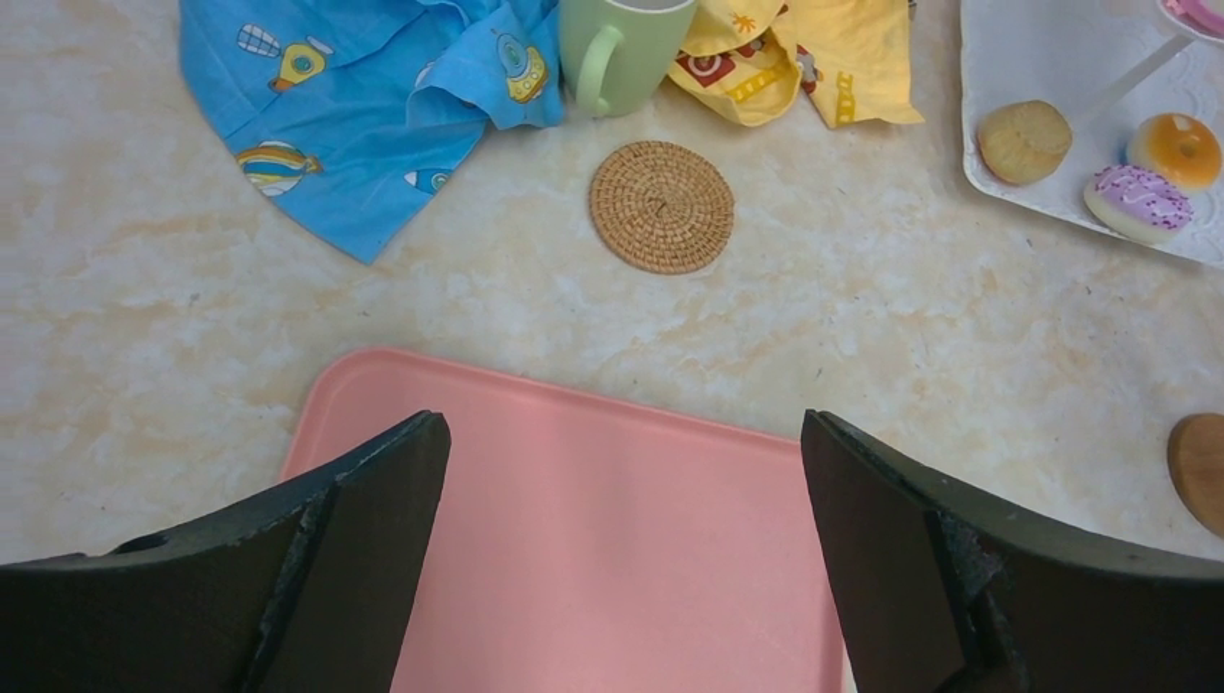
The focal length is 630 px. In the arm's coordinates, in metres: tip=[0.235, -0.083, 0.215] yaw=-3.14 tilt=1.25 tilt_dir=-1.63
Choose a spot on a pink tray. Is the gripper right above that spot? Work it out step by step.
Pink tray: at (622, 576)
Spot straight below the gripper: (550, 517)
Error right in the picture ~ 0.040 m
Error up in the picture ~ -0.029 m
Picture right, in the arm's axes = (cos(yaw), sin(yaw)) = (cos(-3.14), sin(-3.14)) = (-1.000, -0.002)
Picture up, in the arm's axes = (-sin(yaw), cos(yaw)) = (0.002, -1.000)
Move = error right * picture right + error up * picture up = 0.040 * (-1.000, -0.002) + (-0.029) * (0.002, -1.000) = (-0.040, 0.029) m
Target = tip + move = (0.235, -0.083) + (-0.040, 0.029) = (0.195, -0.054) m
Length of the move = sqrt((-0.040)**2 + 0.029**2) = 0.049 m
Lined up (within 0.02 m)? 0.049 >= 0.02, so no
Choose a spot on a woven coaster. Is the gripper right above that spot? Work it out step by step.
Woven coaster: at (660, 191)
Spot straight below the gripper: (550, 517)
Error right in the picture ~ 0.062 m
Error up in the picture ~ 0.211 m
Picture right, in the arm's axes = (cos(yaw), sin(yaw)) = (cos(-3.14), sin(-3.14)) = (-1.000, -0.002)
Picture up, in the arm's axes = (-sin(yaw), cos(yaw)) = (0.002, -1.000)
Move = error right * picture right + error up * picture up = 0.062 * (-1.000, -0.002) + 0.211 * (0.002, -1.000) = (-0.062, -0.211) m
Target = tip + move = (0.235, -0.083) + (-0.062, -0.211) = (0.173, -0.294) m
Length of the move = sqrt((-0.062)**2 + (-0.211)**2) = 0.220 m
Lined up (within 0.02 m)? 0.220 >= 0.02, so no
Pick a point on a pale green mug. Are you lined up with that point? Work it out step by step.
Pale green mug: at (622, 35)
Spot straight below the gripper: (550, 517)
Error right in the picture ~ 0.020 m
Error up in the picture ~ 0.253 m
Picture right, in the arm's axes = (cos(yaw), sin(yaw)) = (cos(-3.14), sin(-3.14)) = (-1.000, -0.002)
Picture up, in the arm's axes = (-sin(yaw), cos(yaw)) = (0.002, -1.000)
Move = error right * picture right + error up * picture up = 0.020 * (-1.000, -0.002) + 0.253 * (0.002, -1.000) = (-0.019, -0.253) m
Target = tip + move = (0.235, -0.083) + (-0.019, -0.253) = (0.216, -0.336) m
Length of the move = sqrt((-0.019)**2 + (-0.253)**2) = 0.254 m
Lined up (within 0.02 m)? 0.254 >= 0.02, so no
